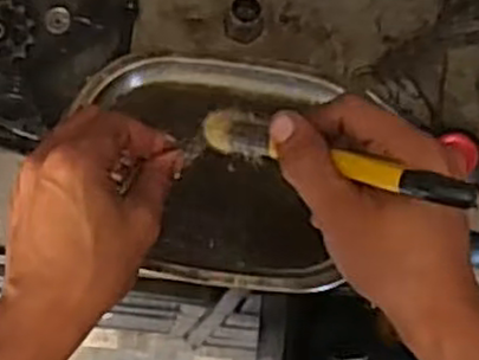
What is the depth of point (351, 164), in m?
0.424
